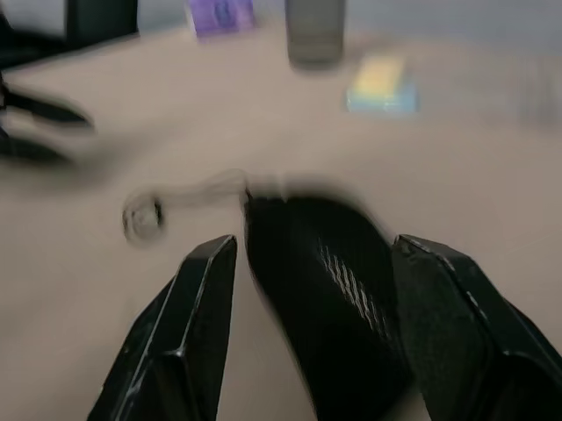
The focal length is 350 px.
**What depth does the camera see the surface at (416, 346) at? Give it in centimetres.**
Roughly 8 centimetres.

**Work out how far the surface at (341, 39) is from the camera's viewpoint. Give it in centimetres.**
Roughly 48 centimetres.

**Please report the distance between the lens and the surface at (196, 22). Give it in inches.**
Roughly 27 inches.

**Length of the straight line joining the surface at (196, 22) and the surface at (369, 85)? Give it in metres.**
Roughly 0.41 metres.

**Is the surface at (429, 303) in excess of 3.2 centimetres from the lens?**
Yes.

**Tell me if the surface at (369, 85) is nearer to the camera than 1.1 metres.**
Yes.

